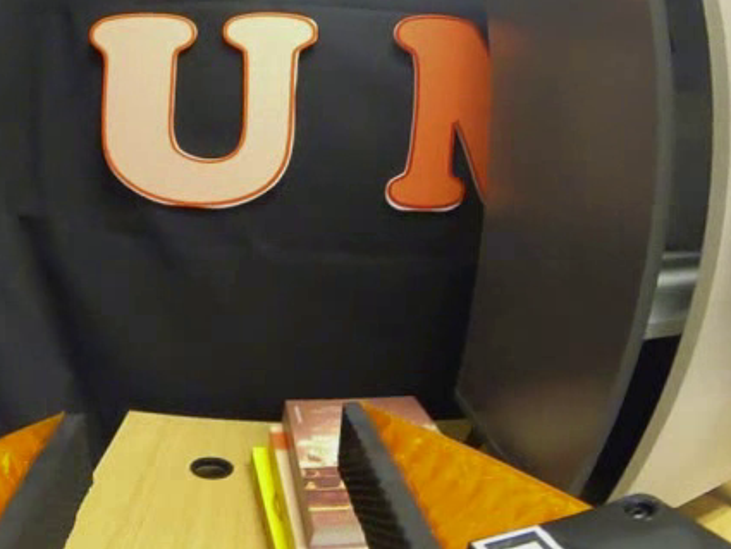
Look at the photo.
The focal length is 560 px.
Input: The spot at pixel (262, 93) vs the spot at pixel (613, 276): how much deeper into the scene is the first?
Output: 28.4 centimetres.
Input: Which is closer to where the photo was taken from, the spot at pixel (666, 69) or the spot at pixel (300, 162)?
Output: The spot at pixel (666, 69).
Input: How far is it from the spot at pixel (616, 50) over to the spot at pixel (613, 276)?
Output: 19.1 centimetres.
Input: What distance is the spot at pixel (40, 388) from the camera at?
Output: 78.0 centimetres.
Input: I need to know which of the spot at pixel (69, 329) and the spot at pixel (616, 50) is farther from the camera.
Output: The spot at pixel (69, 329).
